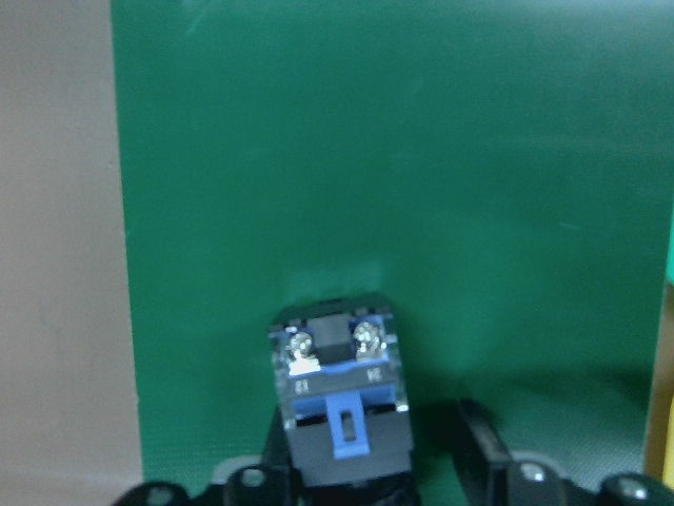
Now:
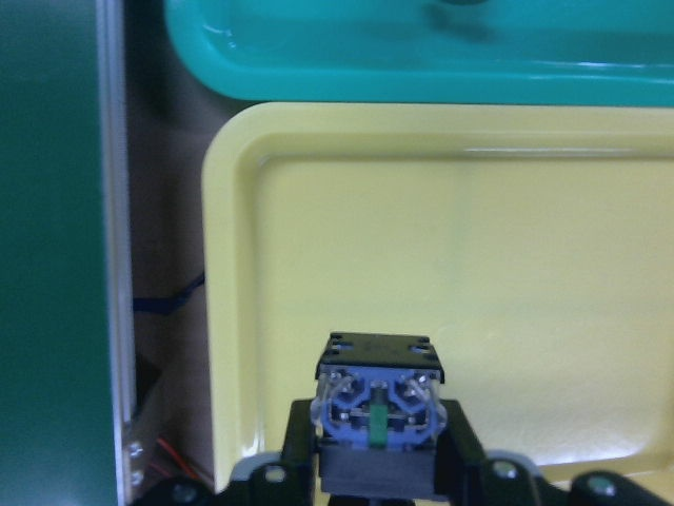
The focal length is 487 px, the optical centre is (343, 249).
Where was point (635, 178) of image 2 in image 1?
out of view
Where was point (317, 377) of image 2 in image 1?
moved
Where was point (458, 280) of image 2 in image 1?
out of view
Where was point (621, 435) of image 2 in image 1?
out of view
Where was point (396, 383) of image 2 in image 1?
moved
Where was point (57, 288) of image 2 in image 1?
out of view
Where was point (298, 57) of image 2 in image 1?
out of view
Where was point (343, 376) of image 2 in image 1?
moved
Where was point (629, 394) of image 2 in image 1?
out of view
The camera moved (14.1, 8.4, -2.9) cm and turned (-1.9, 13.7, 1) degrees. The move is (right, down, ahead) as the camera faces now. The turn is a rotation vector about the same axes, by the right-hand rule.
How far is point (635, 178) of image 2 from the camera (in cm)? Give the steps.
Same point in image 1: out of view, so can't triangulate
Depth ≈ 28.7 cm
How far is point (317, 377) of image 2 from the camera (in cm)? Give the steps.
Same point in image 1: it moved, so can't triangulate
Depth ≈ 14.1 cm
